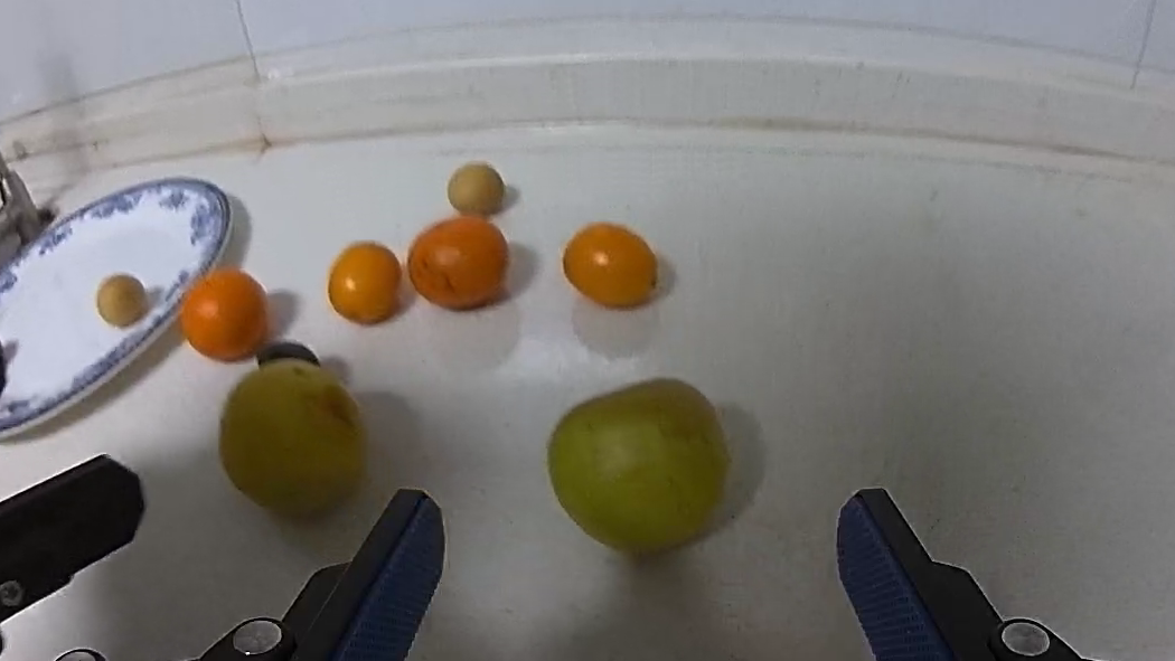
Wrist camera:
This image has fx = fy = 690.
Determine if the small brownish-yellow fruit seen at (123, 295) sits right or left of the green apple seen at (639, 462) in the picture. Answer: left
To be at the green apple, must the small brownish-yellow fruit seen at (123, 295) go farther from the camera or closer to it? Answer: closer
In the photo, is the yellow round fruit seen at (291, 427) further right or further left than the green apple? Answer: left
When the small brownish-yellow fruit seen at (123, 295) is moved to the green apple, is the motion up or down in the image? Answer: down
